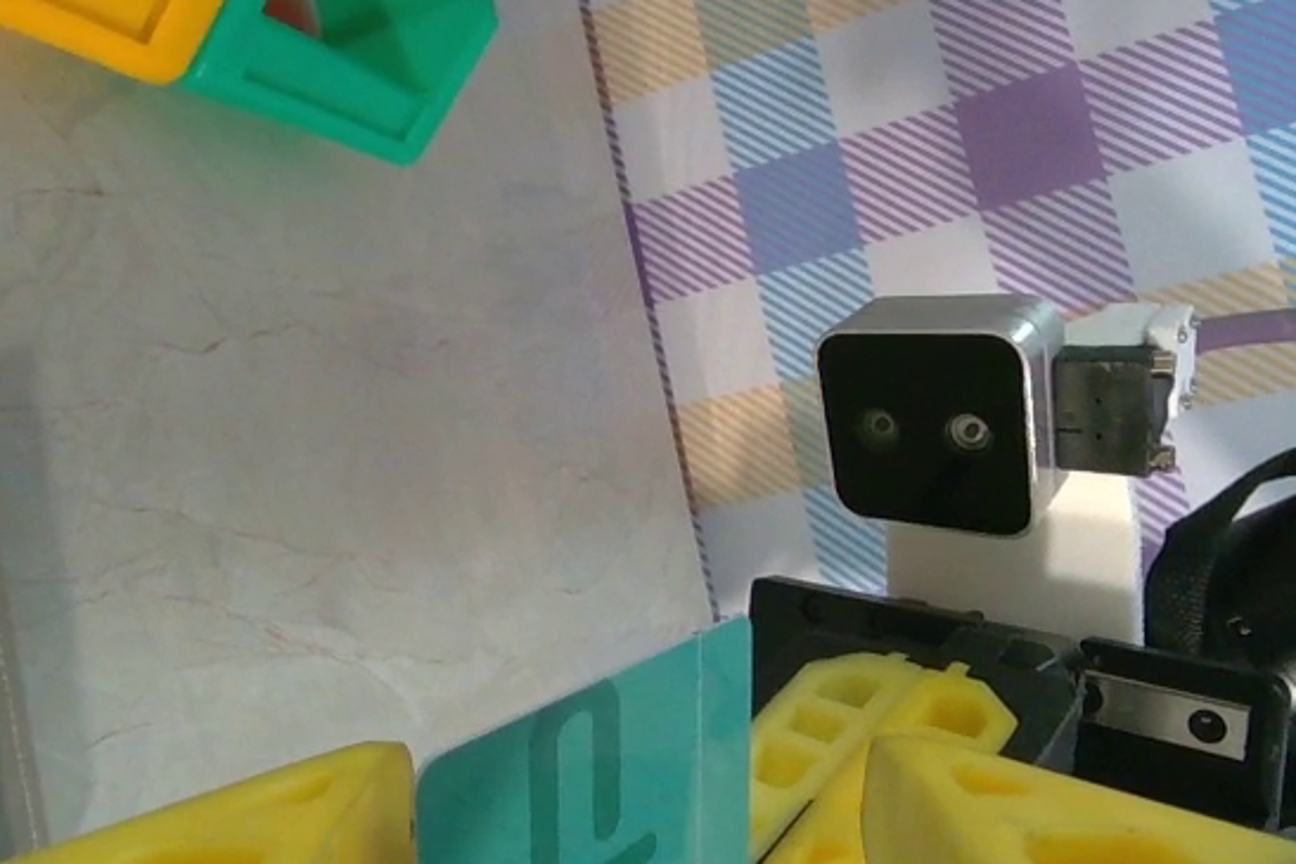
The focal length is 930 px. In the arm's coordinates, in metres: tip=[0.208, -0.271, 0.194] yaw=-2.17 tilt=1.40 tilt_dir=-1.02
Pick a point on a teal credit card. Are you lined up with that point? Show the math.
Teal credit card: at (584, 834)
Going straight down, the gripper lands at: (586, 795)
Offset right in the image: about 0.004 m
Offset up in the image: about -0.002 m
Image right, in the arm's axes = (cos(yaw), sin(yaw)) = (cos(-2.17), sin(-2.17)) = (-0.564, -0.826)
Image up, in the arm's axes = (-sin(yaw), cos(yaw)) = (0.826, -0.564)
Move = offset right * image right + offset up * image up = 0.004 * (-0.564, -0.826) + (-0.002) * (0.826, -0.564) = (-0.004, -0.002) m
Goal = tip + move = (0.208, -0.271) + (-0.004, -0.002) = (0.204, -0.273) m
Distance to move = sqrt((-0.004)^2 + (-0.002)^2) = 0.004 m
Lined up (within 0.02 m)? 0.004 < 0.02, so yes
